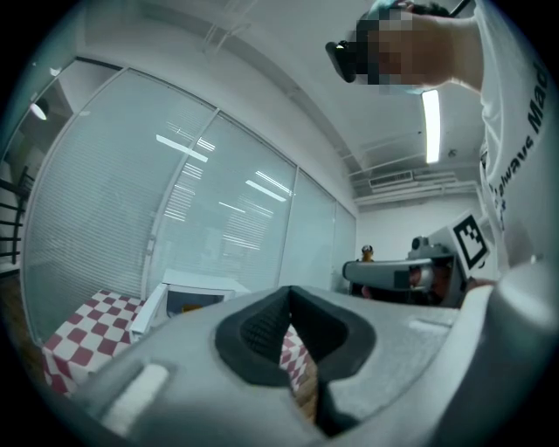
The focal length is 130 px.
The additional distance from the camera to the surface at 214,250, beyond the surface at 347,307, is 0.92 meters.
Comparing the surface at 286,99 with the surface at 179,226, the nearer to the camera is the surface at 179,226.
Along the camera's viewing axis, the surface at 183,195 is 0.85 meters out.
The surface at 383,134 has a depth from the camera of 1.94 meters.
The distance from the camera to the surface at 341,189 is 2.72 meters.
